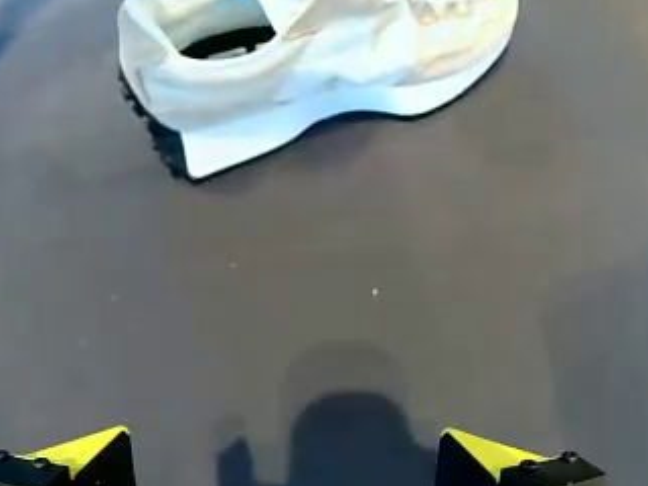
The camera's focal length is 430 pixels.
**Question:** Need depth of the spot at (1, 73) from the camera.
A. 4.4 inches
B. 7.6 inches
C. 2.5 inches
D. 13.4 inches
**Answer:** D.

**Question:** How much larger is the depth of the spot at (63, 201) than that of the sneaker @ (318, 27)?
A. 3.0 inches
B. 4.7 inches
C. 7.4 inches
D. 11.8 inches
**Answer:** A.

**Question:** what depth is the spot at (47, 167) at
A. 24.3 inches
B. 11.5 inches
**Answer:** B.

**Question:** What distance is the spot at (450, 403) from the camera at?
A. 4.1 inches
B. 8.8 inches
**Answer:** B.

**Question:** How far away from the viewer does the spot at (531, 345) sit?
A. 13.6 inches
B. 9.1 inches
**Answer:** B.

